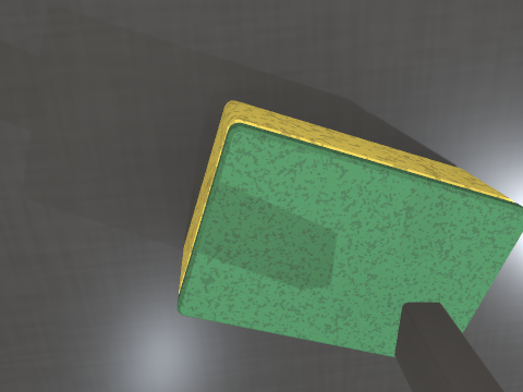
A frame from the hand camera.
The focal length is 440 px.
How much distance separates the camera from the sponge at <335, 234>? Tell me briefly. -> The sponge at <335, 234> sits 11.5 cm from the camera.
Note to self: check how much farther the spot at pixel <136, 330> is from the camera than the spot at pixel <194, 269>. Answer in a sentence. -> Subtracting the depth of the spot at pixel <194, 269> from that of the spot at pixel <136, 330> gives 4.9 cm.
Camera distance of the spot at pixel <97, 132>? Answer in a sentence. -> The camera sees the spot at pixel <97, 132> at a depth of 13.4 cm.
